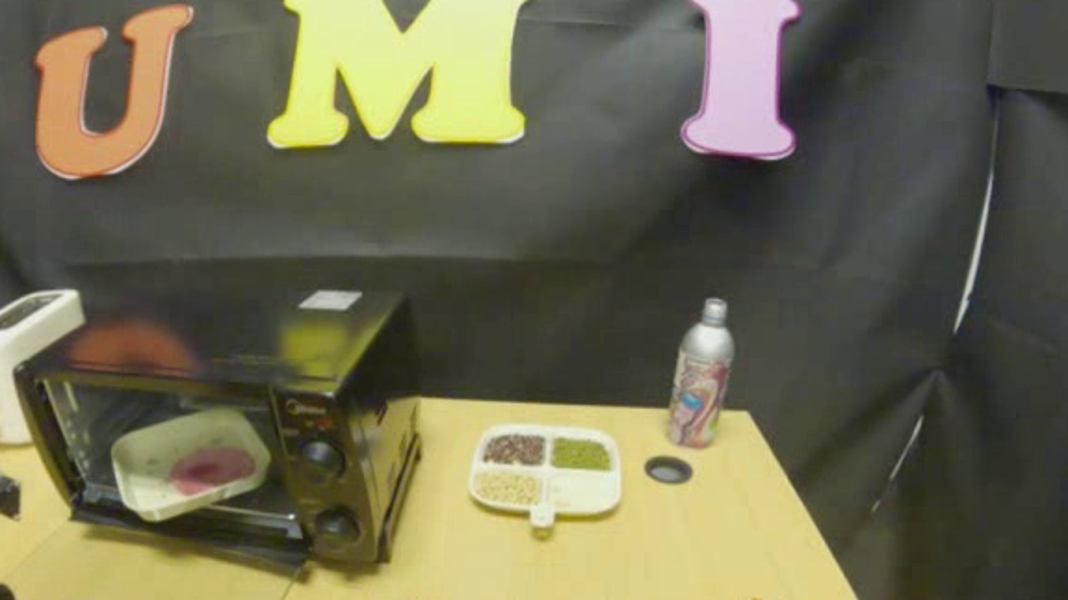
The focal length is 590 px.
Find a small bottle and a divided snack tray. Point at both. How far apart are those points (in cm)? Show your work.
Small bottle: at (706, 352), depth ≈ 64.5 cm
Divided snack tray: at (517, 487), depth ≈ 58.5 cm
Gap in the image plane ≈ 25.9 cm
Depth gap = 64.5 - 58.5 = 6.0 cm
Total distance = √(gap in the image plane² + depth gap²) = √(25.9² + 6.0²) = 26.6 cm
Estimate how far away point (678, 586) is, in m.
0.48
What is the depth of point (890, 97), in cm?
66.8
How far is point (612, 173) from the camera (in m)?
0.72
